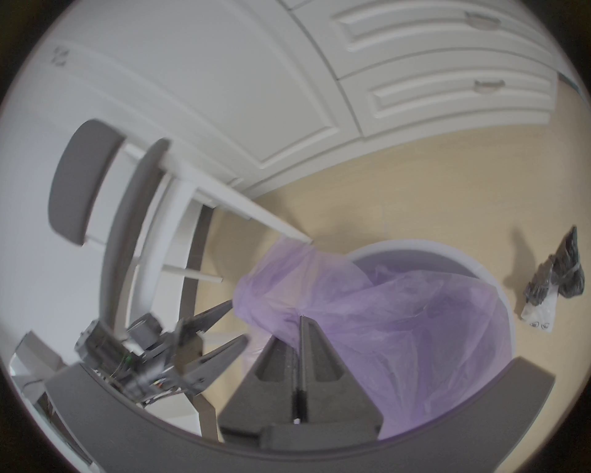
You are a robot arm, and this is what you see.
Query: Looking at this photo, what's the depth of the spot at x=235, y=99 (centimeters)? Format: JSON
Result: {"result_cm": 30.6}
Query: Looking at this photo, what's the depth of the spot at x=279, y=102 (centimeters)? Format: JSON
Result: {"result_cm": 31.9}
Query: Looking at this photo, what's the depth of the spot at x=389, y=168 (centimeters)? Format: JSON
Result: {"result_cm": 40.5}
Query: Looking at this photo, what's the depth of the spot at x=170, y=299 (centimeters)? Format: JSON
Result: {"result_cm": 72.2}
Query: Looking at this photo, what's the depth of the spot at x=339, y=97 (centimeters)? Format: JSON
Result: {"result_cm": 29.5}
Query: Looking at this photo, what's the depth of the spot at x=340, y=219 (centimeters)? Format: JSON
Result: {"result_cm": 45.3}
